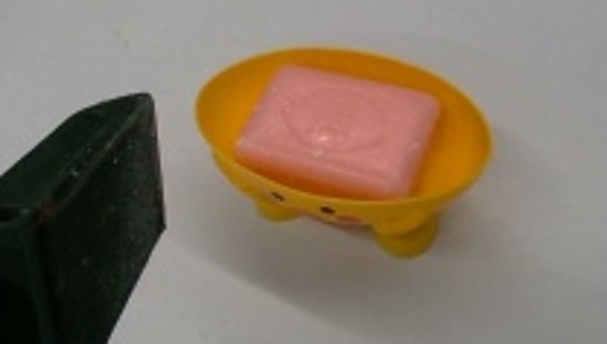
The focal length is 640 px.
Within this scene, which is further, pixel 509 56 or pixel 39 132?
pixel 39 132

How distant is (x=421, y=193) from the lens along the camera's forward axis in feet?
0.82

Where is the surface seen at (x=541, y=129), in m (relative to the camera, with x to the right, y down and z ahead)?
(0.116, -0.021, 0.301)

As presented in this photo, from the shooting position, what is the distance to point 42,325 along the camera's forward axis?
0.07 meters

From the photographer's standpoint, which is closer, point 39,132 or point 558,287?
point 558,287

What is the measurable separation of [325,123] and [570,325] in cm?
12.6

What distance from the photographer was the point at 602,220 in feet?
0.89

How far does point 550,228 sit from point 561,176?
2.8 centimetres

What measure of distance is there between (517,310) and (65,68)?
29.1cm

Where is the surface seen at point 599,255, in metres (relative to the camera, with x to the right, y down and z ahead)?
(0.125, 0.035, 0.263)

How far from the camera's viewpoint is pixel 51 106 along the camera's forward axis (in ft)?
1.23

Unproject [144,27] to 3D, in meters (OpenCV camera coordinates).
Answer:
(-0.099, -0.091, 0.397)

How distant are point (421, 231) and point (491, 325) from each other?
1.82 inches

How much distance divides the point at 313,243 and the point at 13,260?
0.753ft

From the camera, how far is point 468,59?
334mm

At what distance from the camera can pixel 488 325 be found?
0.844 feet

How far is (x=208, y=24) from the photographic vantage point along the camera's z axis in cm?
38.8

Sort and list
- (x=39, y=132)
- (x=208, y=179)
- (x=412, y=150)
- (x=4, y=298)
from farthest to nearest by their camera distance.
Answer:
(x=39, y=132)
(x=208, y=179)
(x=412, y=150)
(x=4, y=298)

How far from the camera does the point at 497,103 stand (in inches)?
12.39

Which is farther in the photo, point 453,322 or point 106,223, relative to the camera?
point 453,322

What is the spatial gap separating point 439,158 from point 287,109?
6.6cm

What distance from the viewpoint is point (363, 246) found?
0.29 m

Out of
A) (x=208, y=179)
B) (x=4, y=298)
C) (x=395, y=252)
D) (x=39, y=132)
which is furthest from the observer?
(x=39, y=132)
